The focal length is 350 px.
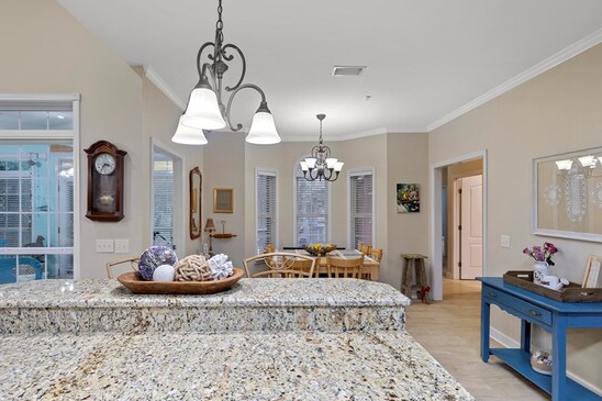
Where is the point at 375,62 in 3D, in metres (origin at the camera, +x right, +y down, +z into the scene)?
(0.61, -1.16, 2.97)

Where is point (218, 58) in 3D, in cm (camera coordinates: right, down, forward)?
(-37, -62, 152)

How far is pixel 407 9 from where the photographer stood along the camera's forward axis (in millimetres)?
2173

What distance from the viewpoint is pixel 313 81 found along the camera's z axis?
3.41 m

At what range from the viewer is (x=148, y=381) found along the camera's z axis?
0.88m

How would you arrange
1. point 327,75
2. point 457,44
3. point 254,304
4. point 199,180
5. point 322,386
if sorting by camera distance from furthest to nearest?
point 199,180, point 327,75, point 457,44, point 254,304, point 322,386

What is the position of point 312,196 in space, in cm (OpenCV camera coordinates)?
(19, -8, 622)

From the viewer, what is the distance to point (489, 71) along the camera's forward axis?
10.7 feet

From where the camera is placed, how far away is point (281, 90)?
12.1 feet

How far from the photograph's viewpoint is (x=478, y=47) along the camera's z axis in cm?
274

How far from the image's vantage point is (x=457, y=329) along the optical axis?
413 cm

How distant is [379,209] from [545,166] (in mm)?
2698

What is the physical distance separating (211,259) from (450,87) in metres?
3.26

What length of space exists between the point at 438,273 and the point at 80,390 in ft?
17.4

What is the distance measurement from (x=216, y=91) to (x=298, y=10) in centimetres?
93

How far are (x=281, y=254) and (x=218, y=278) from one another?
0.87m

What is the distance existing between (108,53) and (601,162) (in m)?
3.87

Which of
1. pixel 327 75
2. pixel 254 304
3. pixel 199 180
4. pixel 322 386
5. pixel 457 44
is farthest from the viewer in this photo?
pixel 199 180

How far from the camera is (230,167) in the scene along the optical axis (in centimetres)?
553

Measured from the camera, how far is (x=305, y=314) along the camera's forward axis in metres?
1.27

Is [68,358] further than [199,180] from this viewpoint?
No

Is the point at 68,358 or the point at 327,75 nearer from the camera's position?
the point at 68,358

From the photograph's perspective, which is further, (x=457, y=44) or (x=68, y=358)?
(x=457, y=44)
